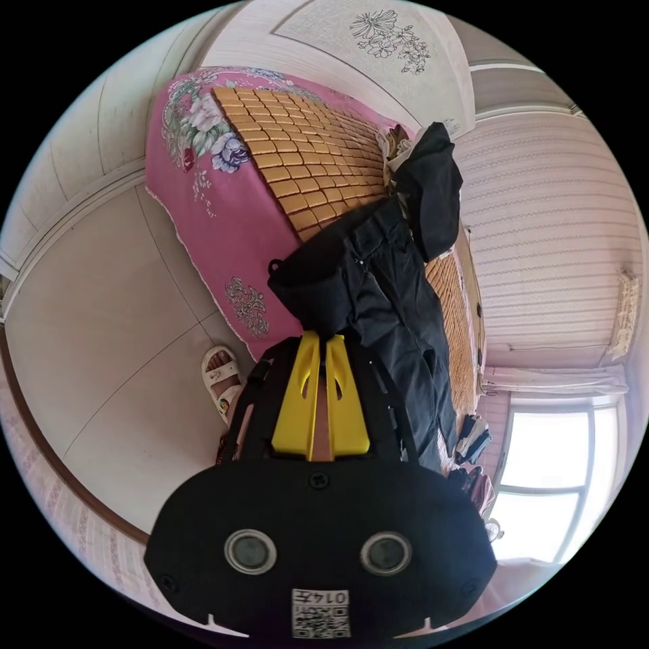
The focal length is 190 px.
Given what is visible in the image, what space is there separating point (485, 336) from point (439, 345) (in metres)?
2.389

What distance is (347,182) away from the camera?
29.5 centimetres

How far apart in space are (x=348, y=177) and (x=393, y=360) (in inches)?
14.25

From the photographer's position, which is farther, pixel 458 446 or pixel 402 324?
pixel 458 446

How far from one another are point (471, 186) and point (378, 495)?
2384 millimetres

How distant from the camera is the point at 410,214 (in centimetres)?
37.4

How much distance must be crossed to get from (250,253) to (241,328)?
209mm

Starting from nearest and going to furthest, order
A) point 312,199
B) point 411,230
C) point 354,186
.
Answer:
point 312,199
point 354,186
point 411,230

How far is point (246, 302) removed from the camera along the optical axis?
1.064 feet

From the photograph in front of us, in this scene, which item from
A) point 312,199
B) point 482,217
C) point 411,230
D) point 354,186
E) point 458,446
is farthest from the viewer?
point 482,217

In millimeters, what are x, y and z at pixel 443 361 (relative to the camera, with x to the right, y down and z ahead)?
(370, 96, 531)

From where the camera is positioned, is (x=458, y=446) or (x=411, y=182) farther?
(x=458, y=446)

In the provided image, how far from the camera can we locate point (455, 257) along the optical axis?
0.897m

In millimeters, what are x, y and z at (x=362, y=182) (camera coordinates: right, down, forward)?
(77, -317, 331)

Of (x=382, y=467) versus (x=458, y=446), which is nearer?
(x=382, y=467)

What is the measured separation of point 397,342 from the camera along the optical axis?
32.6 cm

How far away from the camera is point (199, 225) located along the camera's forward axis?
27.8 centimetres

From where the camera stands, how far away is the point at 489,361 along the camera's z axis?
2124 millimetres

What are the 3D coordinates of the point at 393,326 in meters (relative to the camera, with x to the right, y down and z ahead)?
(0.116, -0.008, 0.318)

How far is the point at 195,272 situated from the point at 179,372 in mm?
374

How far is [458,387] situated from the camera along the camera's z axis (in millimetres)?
821

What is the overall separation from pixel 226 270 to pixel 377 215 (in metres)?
0.291

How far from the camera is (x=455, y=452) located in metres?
0.898
